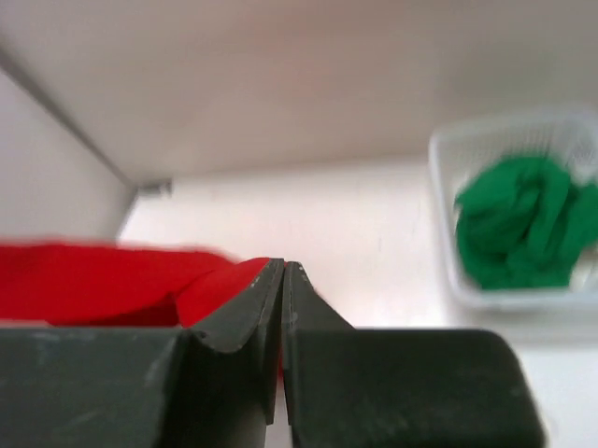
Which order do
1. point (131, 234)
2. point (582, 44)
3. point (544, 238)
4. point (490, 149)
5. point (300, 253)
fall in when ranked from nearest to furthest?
1. point (544, 238)
2. point (582, 44)
3. point (490, 149)
4. point (300, 253)
5. point (131, 234)

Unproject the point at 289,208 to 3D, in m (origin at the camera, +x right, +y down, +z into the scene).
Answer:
(-0.023, -0.049, 0.847)

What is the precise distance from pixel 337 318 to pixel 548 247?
50.2cm

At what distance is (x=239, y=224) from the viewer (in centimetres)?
87.0

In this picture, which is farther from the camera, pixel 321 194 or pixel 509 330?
pixel 321 194

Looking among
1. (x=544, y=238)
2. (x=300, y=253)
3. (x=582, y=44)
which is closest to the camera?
(x=544, y=238)

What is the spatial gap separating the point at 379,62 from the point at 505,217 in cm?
32.9

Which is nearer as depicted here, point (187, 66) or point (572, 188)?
point (572, 188)

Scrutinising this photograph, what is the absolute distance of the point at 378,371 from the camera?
0.032 m

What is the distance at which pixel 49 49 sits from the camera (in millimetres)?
701

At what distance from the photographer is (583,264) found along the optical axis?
55.3 centimetres

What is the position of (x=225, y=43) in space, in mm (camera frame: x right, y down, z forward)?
(-129, -325, 634)

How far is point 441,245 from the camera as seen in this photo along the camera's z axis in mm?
679

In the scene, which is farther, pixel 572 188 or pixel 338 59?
pixel 338 59

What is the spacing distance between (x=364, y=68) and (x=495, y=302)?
0.434 metres

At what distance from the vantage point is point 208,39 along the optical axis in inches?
24.89

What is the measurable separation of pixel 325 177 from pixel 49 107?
65.2 cm

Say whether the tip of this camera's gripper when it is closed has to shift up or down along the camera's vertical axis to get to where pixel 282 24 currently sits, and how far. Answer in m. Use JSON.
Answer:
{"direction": "up", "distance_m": 0.350}

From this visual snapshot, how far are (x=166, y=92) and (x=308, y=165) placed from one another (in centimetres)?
34.0

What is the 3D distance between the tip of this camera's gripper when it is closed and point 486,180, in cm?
48.2

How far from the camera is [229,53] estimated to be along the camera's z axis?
64.8 centimetres

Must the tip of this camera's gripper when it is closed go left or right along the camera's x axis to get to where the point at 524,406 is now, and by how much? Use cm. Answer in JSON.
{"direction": "right", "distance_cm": 2.6}

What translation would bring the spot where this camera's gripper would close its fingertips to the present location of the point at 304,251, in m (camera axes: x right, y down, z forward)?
(0.016, 0.029, 0.620)

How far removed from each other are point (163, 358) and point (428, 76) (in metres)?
0.695

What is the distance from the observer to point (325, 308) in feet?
0.310

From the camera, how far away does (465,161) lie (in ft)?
2.247

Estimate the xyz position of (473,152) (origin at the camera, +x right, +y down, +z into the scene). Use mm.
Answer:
(323, -143, 676)
